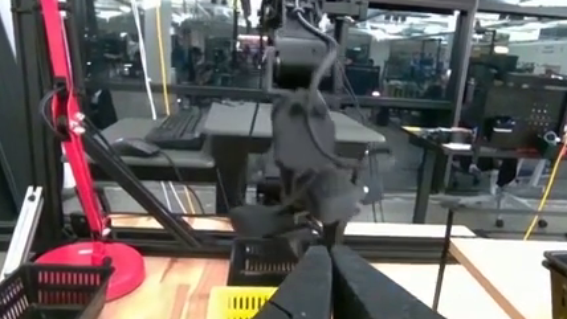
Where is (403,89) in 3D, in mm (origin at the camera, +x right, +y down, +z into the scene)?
(1014, -588, 3654)

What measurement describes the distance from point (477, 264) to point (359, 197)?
0.426ft

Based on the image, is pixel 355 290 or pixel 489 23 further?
pixel 489 23

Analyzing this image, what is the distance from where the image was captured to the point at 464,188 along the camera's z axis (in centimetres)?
342.2

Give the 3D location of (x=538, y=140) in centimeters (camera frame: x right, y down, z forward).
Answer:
(143.9, -10.4, 239.2)

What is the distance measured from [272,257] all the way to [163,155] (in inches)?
23.17

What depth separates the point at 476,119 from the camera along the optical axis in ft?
8.027

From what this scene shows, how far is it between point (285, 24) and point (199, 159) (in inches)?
27.41

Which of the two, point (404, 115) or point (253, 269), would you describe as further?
point (404, 115)

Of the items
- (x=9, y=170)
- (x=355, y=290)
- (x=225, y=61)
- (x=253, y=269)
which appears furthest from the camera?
(x=225, y=61)

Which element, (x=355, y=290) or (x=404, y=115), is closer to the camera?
(x=355, y=290)

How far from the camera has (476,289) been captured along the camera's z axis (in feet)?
2.089

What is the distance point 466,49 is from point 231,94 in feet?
6.423

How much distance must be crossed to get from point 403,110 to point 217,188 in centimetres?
286.8

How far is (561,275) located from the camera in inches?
10.44

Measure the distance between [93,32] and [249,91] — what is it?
137.4 centimetres

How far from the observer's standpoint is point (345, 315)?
82 mm

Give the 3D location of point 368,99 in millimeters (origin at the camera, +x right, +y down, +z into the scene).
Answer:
(729, -502, 3686)

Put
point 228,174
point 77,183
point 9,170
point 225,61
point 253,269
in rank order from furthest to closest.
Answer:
point 225,61 → point 9,170 → point 228,174 → point 253,269 → point 77,183

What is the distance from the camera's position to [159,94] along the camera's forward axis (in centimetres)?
361.2

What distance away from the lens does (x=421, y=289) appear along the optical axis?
0.627 meters

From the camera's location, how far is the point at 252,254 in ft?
2.208

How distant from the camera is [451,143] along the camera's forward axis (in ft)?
8.326
